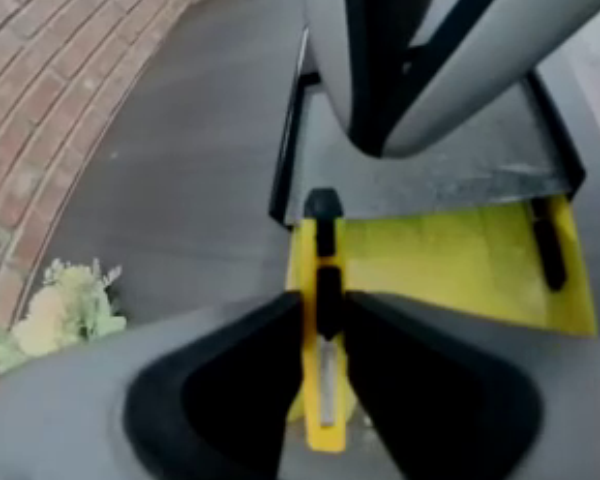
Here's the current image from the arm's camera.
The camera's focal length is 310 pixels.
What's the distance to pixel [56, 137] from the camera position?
0.522 meters
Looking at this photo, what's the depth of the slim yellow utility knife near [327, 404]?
0.143 meters
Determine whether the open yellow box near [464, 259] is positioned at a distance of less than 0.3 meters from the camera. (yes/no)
yes
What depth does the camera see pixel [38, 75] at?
0.456 meters
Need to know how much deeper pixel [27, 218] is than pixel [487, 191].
0.315 meters
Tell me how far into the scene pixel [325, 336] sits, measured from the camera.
0.133 meters
